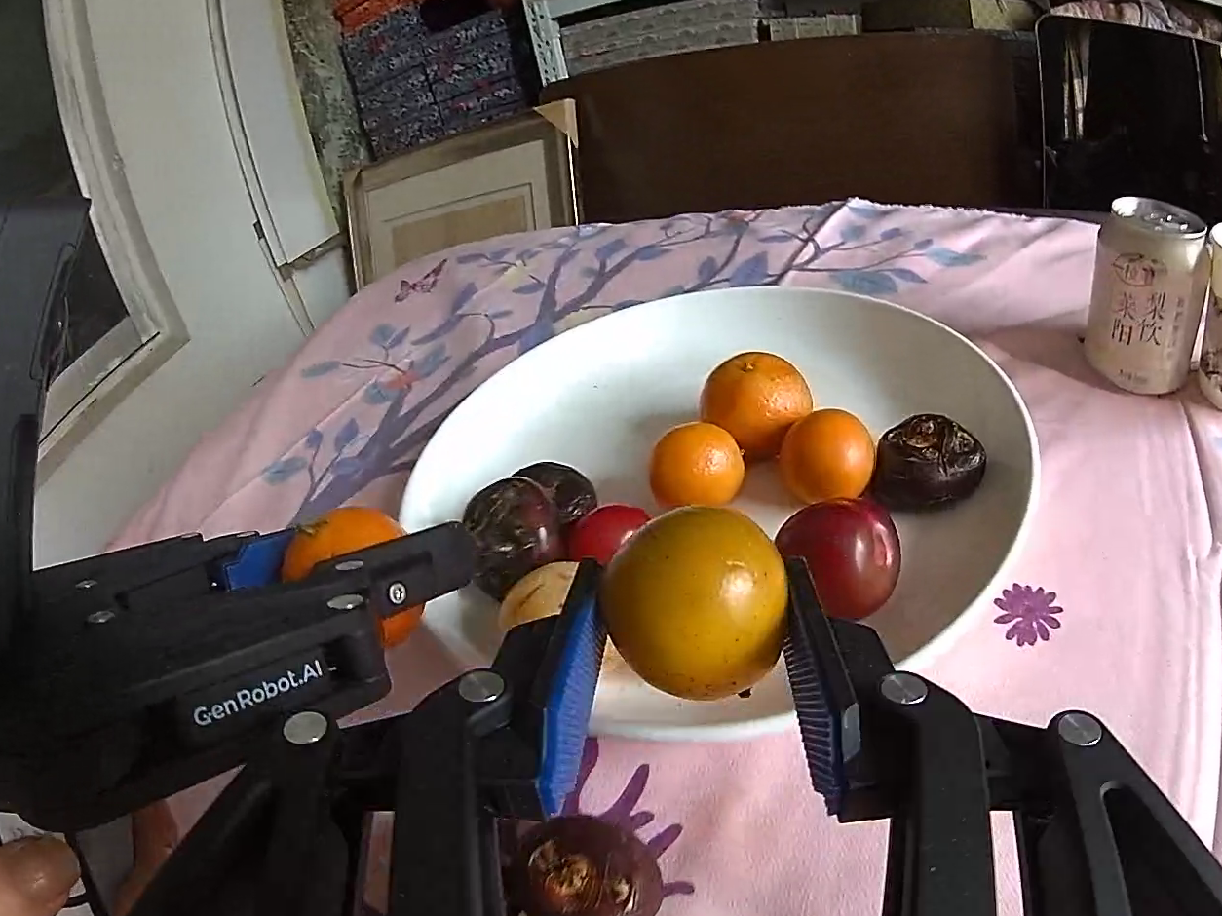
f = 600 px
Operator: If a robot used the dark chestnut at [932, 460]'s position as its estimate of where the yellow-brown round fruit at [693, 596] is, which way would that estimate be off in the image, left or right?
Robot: right
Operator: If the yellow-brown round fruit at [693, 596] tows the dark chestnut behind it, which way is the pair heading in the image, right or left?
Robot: left
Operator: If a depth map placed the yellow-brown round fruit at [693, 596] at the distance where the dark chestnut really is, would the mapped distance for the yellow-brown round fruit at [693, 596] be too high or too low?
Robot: too high
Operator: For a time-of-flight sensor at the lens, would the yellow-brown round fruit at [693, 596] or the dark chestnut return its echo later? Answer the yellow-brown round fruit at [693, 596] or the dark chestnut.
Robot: the dark chestnut
